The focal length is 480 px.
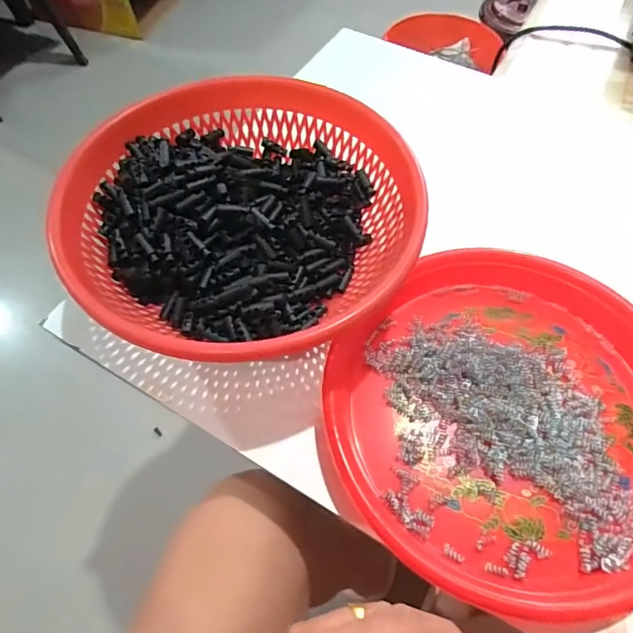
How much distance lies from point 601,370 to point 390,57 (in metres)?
0.426

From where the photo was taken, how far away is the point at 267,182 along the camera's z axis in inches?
15.99

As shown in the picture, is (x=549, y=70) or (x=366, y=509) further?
(x=549, y=70)

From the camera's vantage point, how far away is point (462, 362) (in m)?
0.355

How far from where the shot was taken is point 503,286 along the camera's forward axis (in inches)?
15.68

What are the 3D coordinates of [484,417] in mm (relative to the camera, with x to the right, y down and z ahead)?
(120, 72, 338)

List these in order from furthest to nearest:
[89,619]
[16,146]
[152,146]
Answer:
[16,146]
[89,619]
[152,146]

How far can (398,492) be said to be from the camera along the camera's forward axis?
31.6 cm

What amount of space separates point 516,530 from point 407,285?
19.4 centimetres

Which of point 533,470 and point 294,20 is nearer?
point 533,470

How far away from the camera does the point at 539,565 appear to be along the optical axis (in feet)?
0.962

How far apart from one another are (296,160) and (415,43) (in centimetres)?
82.0

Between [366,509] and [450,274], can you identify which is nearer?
[366,509]

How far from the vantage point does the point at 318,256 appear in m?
0.385

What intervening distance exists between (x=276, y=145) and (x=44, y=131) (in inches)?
51.12

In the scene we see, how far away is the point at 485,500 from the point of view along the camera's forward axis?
0.315 metres

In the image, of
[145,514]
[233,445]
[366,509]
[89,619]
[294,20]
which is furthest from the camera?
[294,20]

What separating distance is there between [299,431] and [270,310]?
9.1 cm

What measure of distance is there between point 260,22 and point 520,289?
5.344ft

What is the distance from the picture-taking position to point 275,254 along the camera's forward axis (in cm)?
38.4

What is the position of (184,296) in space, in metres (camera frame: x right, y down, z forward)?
(-0.100, -0.016, 0.360)

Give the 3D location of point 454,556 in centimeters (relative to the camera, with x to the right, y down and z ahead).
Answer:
(8.7, 15.0, 29.7)

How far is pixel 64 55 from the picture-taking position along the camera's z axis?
1402mm
